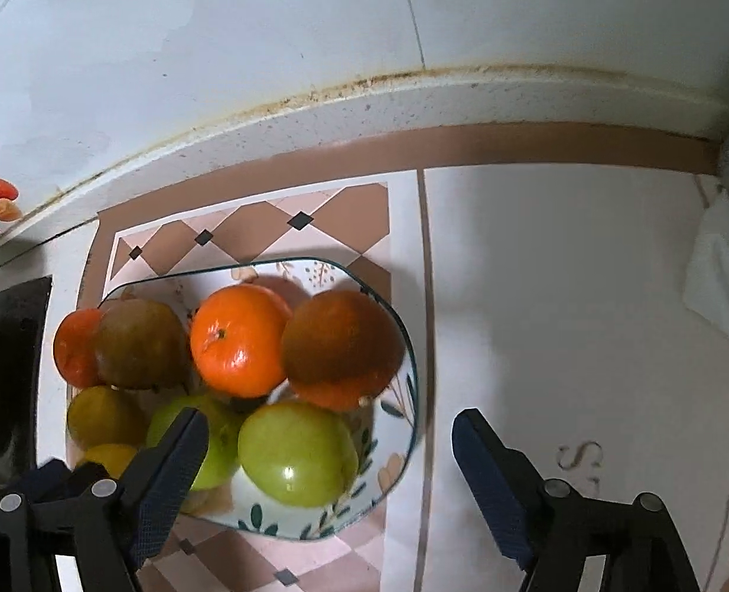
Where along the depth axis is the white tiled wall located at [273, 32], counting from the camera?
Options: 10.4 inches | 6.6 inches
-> 6.6 inches
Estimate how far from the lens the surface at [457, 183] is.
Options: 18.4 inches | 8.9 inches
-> 8.9 inches
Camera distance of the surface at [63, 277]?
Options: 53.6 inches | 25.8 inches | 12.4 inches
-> 12.4 inches
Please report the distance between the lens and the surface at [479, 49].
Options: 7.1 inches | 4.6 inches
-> 7.1 inches
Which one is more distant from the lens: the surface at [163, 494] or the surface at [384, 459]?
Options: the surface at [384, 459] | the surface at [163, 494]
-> the surface at [384, 459]
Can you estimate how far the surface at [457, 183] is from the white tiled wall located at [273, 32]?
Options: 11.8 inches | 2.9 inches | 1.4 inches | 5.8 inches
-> 5.8 inches
